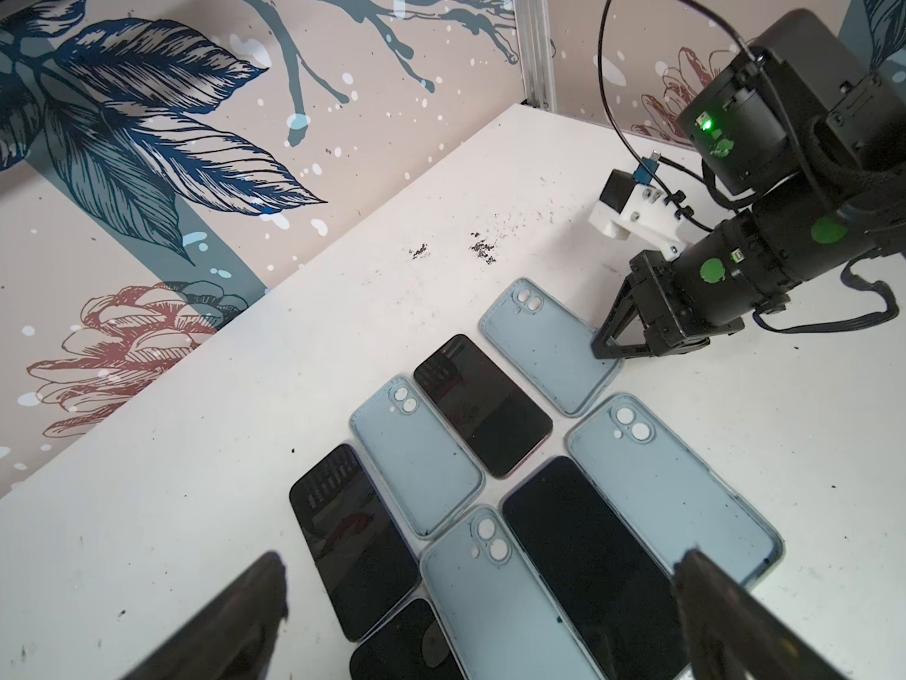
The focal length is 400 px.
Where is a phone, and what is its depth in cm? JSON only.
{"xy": [486, 406], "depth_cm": 38.5}
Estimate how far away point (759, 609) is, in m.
0.073
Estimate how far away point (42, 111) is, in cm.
38.1
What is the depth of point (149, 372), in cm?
53.7
